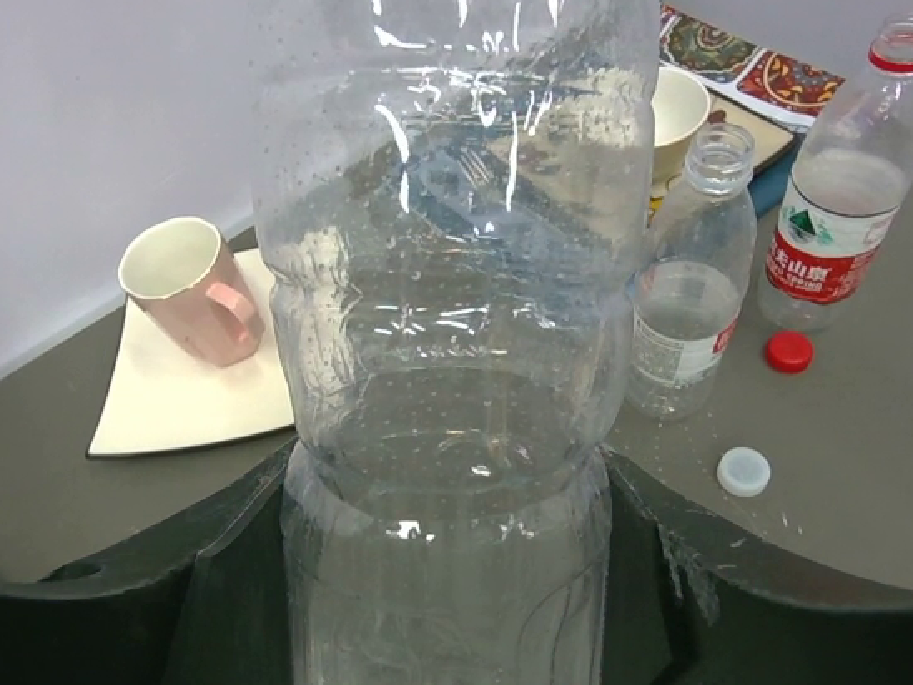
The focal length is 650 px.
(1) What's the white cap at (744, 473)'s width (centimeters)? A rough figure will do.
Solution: approximately 3 centimeters
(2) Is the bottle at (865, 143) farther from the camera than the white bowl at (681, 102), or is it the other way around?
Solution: the white bowl
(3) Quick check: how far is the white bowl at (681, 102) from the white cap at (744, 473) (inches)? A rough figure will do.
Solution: approximately 13 inches
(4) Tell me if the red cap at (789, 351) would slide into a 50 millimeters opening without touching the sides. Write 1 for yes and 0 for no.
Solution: 1
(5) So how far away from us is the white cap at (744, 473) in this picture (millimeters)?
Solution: approximately 436 millimeters
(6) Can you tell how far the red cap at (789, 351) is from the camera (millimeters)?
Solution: approximately 477 millimeters
